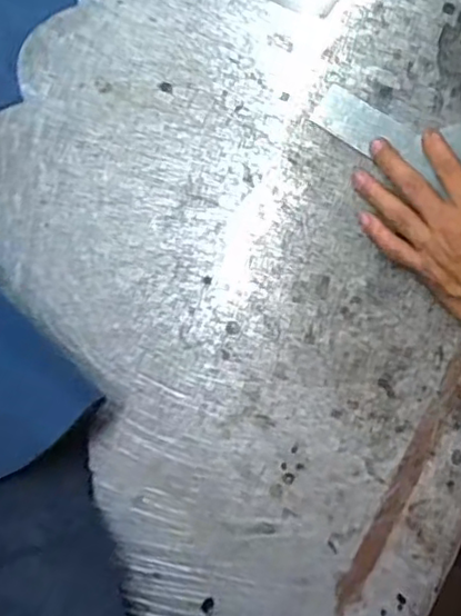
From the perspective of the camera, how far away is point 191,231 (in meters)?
0.507

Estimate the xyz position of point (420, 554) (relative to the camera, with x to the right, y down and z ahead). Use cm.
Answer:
(13.4, 16.6, 47.9)

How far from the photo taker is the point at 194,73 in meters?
0.499

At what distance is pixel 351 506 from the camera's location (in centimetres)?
49.0

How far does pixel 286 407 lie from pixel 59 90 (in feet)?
0.979

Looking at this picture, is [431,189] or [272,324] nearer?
[431,189]

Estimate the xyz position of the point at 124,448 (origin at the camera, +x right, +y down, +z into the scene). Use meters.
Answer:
(-0.070, 0.093, 0.520)

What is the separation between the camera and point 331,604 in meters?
0.491

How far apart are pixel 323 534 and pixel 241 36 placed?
1.221 ft

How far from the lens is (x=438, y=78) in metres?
0.465

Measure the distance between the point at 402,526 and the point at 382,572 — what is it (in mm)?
33

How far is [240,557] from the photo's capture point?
50.5 cm

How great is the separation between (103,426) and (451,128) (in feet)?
1.102

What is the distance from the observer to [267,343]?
1.639 feet

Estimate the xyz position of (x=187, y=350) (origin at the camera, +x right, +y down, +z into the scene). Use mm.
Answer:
(-28, 27, 509)

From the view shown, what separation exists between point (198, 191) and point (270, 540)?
253 millimetres

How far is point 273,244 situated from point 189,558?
0.222 metres

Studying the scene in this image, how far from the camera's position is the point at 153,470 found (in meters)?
0.518

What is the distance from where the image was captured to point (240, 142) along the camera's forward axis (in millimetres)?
495

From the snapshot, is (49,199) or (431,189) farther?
(49,199)

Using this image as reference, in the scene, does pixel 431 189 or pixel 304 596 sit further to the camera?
pixel 304 596
